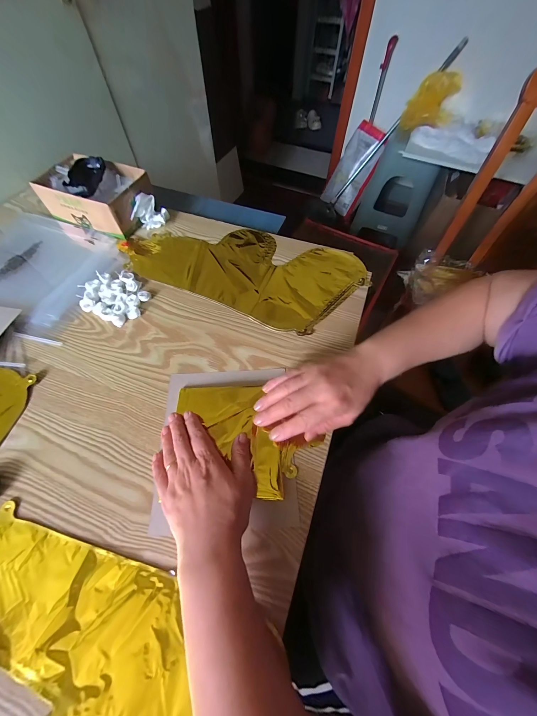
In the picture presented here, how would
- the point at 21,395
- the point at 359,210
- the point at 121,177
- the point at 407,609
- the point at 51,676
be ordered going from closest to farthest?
the point at 407,609 → the point at 51,676 → the point at 21,395 → the point at 121,177 → the point at 359,210

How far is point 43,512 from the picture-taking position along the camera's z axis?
0.936ft

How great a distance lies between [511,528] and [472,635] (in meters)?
0.07

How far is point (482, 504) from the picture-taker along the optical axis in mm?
177

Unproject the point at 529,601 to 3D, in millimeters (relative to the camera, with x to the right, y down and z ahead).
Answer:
(142, 133, 140)

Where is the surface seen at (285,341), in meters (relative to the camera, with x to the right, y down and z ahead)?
(0.026, -0.025, 0.399)

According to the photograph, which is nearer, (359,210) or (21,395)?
(21,395)

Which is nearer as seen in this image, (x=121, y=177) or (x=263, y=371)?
(x=263, y=371)

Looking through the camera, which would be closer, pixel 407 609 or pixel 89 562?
pixel 407 609

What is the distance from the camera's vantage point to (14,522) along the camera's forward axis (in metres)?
0.28

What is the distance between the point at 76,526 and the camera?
10.98 inches

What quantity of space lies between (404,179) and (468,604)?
204.7 cm

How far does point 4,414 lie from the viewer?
0.34 m

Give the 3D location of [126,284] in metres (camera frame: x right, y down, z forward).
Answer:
(-0.245, -0.126, 0.441)

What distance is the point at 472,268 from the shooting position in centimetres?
80.9

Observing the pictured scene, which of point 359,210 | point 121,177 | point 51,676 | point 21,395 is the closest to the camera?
point 51,676

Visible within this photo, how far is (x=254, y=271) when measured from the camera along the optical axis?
1.520 feet

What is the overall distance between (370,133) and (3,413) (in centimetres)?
229.7

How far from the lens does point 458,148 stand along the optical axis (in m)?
1.34

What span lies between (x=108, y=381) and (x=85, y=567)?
8.38 inches

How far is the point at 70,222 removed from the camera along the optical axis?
0.53 meters

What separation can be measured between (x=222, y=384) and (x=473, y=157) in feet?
5.78

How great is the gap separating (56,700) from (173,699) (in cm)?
9.8
